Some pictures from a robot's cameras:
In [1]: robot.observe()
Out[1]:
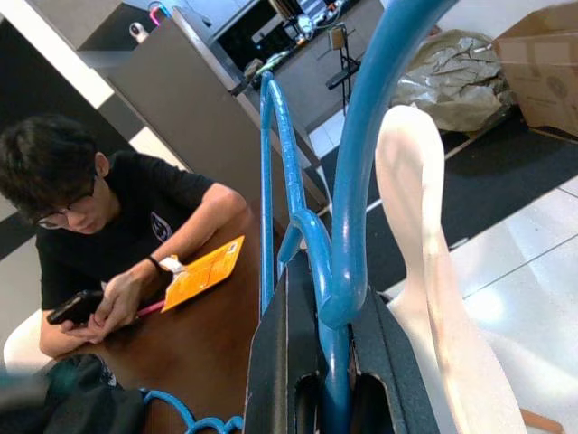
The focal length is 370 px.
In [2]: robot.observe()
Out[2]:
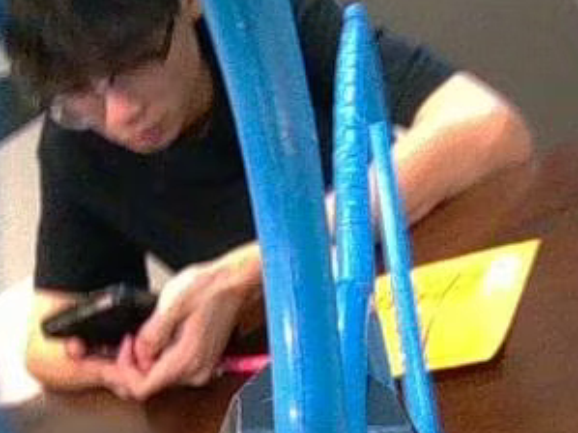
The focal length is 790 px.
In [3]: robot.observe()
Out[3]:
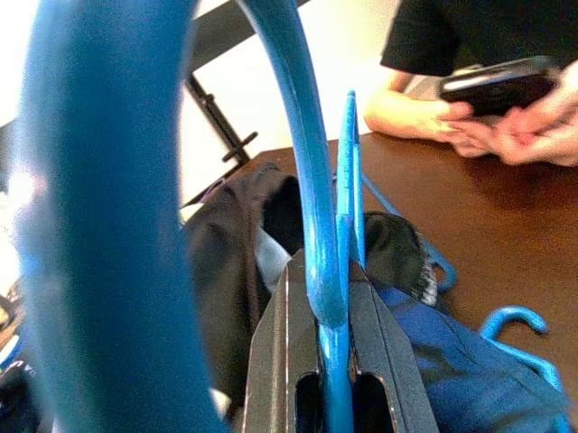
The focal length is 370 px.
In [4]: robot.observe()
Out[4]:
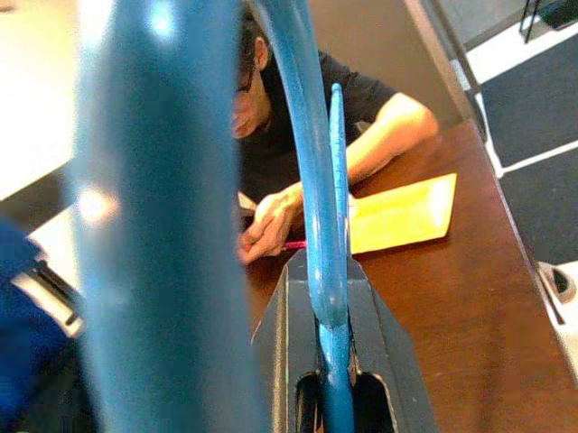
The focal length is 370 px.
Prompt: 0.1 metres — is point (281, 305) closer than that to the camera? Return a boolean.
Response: True

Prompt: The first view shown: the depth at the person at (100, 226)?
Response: 0.840 metres.

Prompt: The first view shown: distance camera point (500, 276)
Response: 1.100 metres.

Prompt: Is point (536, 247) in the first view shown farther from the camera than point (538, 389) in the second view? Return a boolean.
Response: True

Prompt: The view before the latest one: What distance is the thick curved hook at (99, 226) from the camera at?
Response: 0.041 metres.

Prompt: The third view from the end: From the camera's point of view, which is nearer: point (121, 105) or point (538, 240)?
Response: Point (538, 240).

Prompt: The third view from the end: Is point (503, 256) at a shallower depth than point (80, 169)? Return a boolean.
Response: True

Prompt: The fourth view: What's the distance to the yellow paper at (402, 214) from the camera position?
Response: 0.414 metres.

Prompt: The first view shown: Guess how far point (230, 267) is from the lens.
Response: 0.550 metres.

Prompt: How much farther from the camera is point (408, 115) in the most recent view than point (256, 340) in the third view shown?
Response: 0.497 metres.

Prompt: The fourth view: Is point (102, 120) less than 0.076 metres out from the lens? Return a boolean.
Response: True

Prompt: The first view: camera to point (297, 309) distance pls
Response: 0.076 metres.

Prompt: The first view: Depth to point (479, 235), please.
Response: 1.279 metres.

